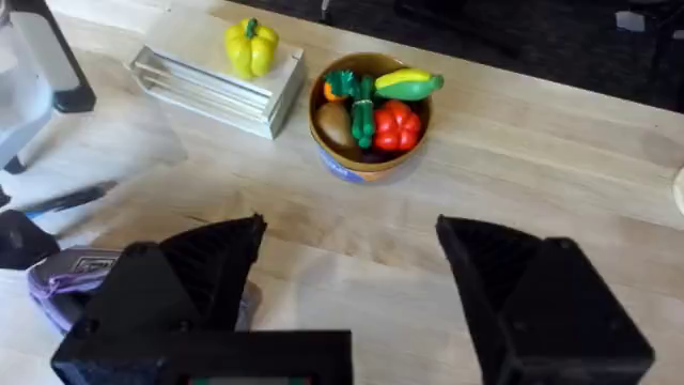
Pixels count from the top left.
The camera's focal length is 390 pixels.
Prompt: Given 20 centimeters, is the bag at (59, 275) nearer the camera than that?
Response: no

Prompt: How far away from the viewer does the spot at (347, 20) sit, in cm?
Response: About 153.5 centimeters.

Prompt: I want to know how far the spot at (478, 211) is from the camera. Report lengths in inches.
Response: About 19.8 inches.

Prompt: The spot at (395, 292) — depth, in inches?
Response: Roughly 18.4 inches from the viewpoint.

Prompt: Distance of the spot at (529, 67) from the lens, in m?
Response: The spot at (529, 67) sits about 1.537 meters away.

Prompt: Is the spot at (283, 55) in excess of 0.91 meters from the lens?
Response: no

